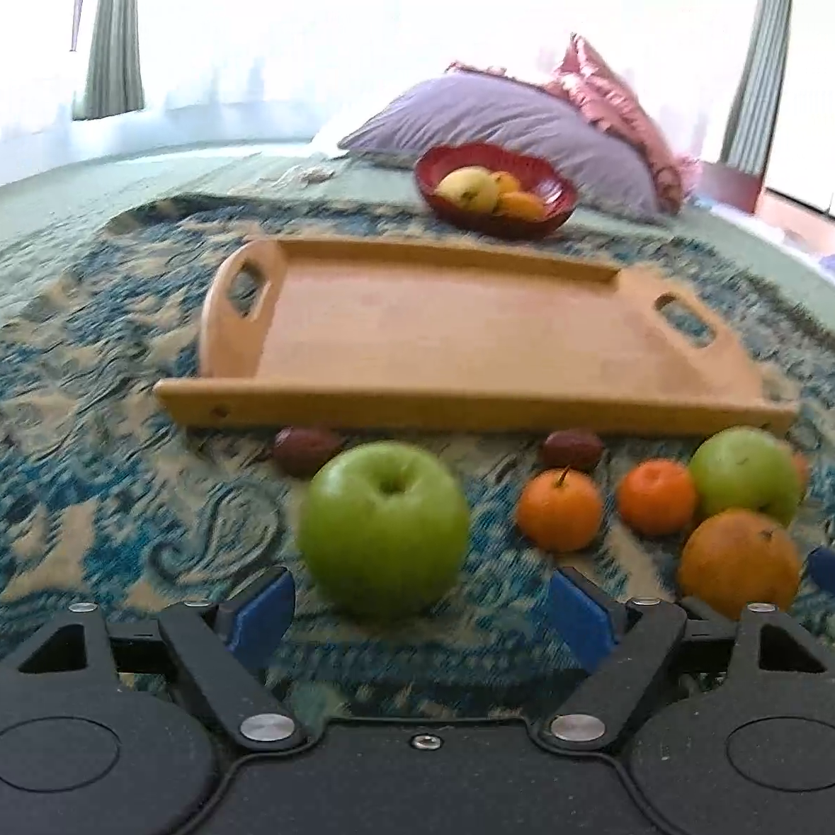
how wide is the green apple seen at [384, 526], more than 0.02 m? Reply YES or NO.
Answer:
YES.
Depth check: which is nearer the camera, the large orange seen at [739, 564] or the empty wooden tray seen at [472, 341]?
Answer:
The large orange.
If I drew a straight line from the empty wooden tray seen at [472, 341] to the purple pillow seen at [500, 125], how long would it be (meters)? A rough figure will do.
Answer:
Approximately 0.84 m.
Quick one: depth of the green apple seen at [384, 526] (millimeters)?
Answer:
Approximately 153 mm.
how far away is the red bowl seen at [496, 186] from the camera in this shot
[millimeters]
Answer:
Approximately 601 mm.
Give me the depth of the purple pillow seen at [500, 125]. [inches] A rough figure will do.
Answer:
Approximately 37 in.
